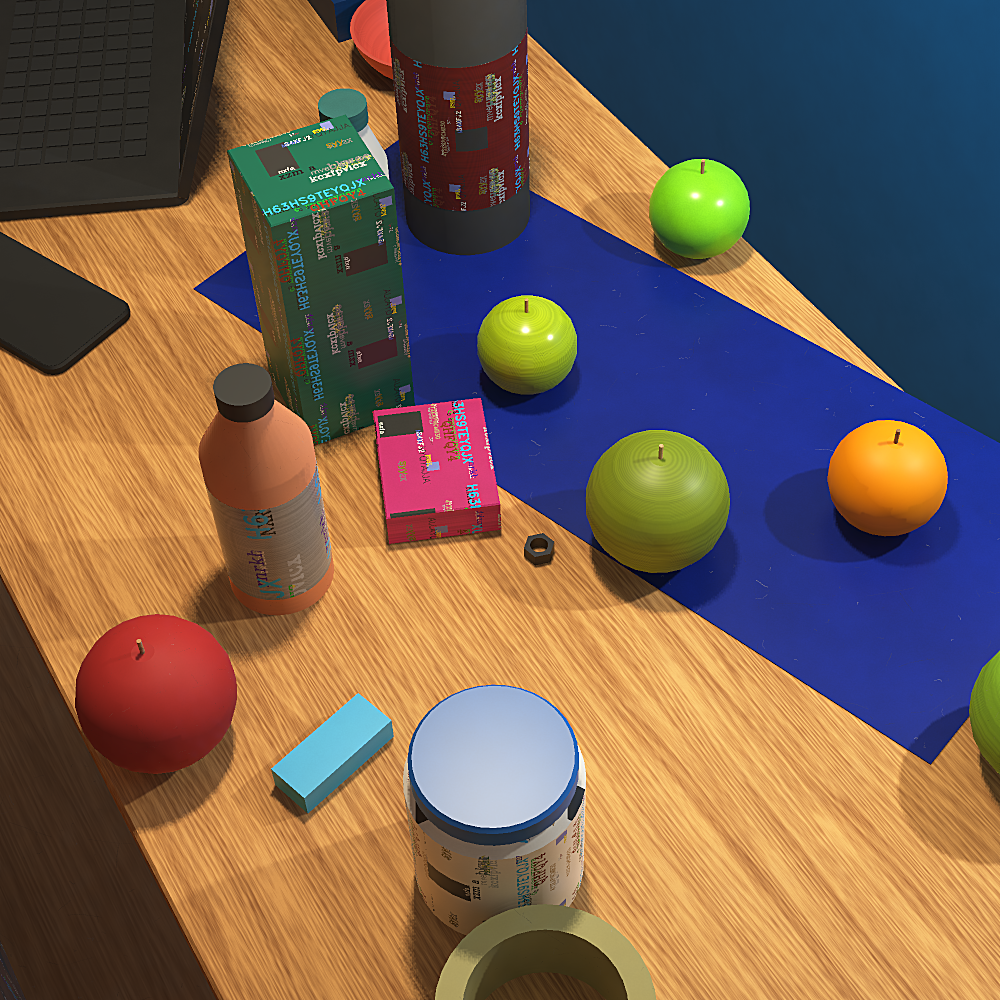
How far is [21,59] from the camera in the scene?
1.290 metres

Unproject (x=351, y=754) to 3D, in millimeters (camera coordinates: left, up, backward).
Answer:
(79, -135, -884)

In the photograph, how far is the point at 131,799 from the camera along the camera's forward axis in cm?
88.9

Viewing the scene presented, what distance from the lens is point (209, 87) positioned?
111.7 cm

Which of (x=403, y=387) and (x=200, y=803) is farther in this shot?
(x=403, y=387)

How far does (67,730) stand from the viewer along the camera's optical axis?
1.874 meters

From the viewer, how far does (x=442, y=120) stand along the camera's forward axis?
1065mm

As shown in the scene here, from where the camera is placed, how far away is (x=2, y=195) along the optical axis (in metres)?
1.189

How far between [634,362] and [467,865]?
420mm

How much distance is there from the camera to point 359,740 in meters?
0.889

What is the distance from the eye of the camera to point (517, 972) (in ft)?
2.676

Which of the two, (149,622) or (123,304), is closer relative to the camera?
(149,622)

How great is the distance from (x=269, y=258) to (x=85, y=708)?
0.270m

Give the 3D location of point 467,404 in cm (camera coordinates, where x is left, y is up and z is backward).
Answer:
(2.0, 5.9, -102.9)

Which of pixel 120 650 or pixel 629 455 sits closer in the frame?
pixel 120 650

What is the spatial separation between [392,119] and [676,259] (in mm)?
258

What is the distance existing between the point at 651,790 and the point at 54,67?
2.490 ft
